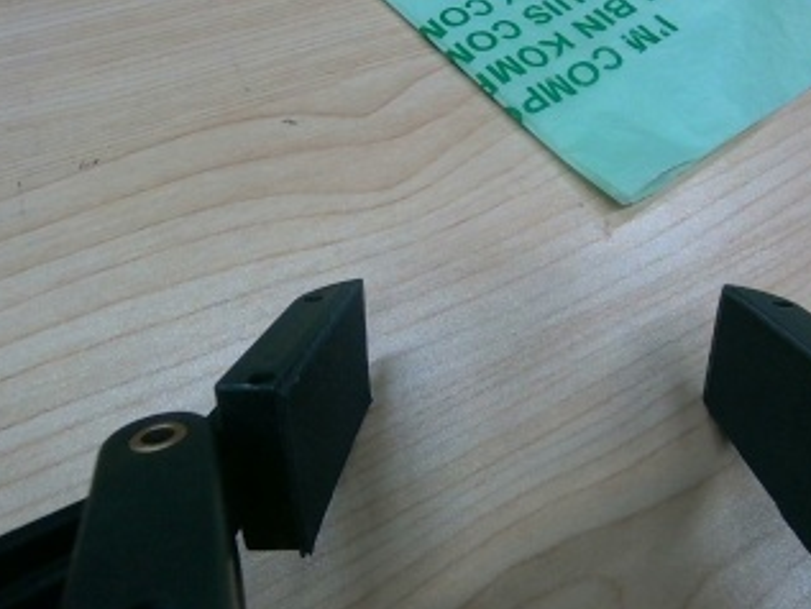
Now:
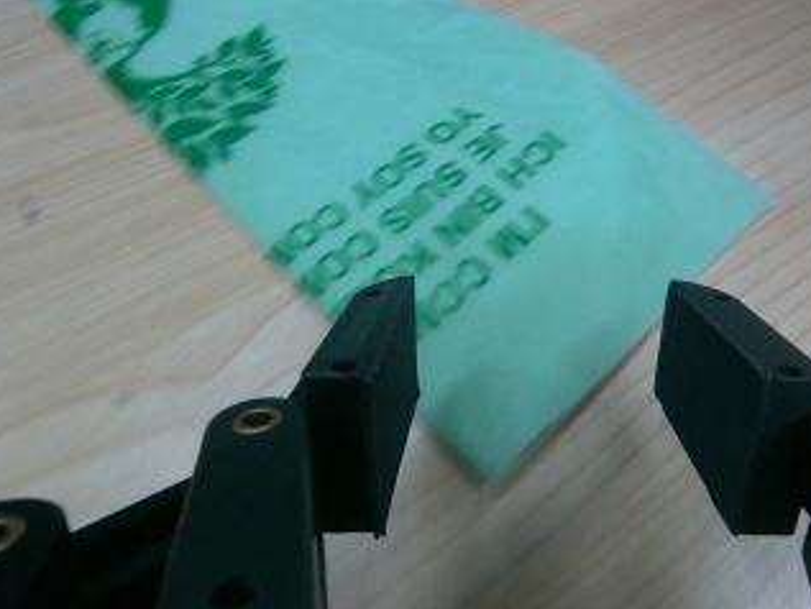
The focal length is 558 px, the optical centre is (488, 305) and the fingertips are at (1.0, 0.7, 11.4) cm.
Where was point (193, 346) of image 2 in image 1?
[352, 91]
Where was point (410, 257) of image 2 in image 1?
[551, 42]
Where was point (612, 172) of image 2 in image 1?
out of view
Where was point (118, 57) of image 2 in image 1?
out of view
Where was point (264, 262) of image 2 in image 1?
[417, 38]
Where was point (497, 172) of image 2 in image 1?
out of view
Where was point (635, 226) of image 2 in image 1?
[754, 39]
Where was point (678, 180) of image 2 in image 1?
[793, 13]
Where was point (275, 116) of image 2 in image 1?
out of view
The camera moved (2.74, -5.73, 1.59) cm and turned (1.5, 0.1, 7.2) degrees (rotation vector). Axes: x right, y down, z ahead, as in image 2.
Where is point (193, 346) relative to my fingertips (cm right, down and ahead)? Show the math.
Same point in image 1: (352, 91)
Lens distortion: small
Corrected for the turn = (352, 91) rotated by (-1.5, -0.1, -7.2) degrees = (328, 126)
Parallax in y = 126 − 346 = -220 px
Pixels from centre = 126 − 305 = -179 px
Depth = (focal length × move down − pixels from centre × move ahead) ÷ parallax = (558 × (-5.73) − (-179) × 1.59) ÷ (-220) = (-3197.34 − (-284.61)) ÷ (-220) = -2912.73 ÷ (-220) = 13.2 cm
Right of the camera = (x − centre x) × depth ÷ focal length = (193 − 488) × 13.2 ÷ 558 = -7.0 cm
Down from the camera = (y − centre y) × depth ÷ focal length = (346 − 305) × 13.2 ÷ 558 = 1.0 cm
Offset = (right, down, depth) − fingertips = (-7.0, 1.0, 13.2) − (1.0, 0.7, 11.4) = (-8.0, 0.3, 1.8) cm
Would closing now pinch that exact spot? no
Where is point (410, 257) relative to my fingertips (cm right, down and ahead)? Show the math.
Same point in image 1: (551, 42)
Lens distortion: small
Corrected for the turn = (551, 42) rotated by (-1.5, -0.1, -7.2) degrees = (517, 54)
Parallax in y = 54 − 257 = -203 px
Pixels from centre = 54 − 305 = -251 px
Depth = (focal length × move down − pixels from centre × move ahead) ÷ parallax = (558 × (-5.73) − (-251) × 1.59) ÷ (-203) = (-3197.34 − (-399.09)) ÷ (-203) = -2798.25 ÷ (-203) = 13.8 cm
Right of the camera = (x − centre x) × depth ÷ focal length = (410 − 488) × 13.8 ÷ 558 = -1.9 cm
Down from the camera = (y − centre y) × depth ÷ focal length = (257 − 305) × 13.8 ÷ 558 = -1.2 cm
Offset = (right, down, depth) − fingertips = (-1.9, -1.2, 13.8) − (1.0, 0.7, 11.4) = (-2.9, -1.9, 2.4) cm
Would closing now pinch that exact spot? no
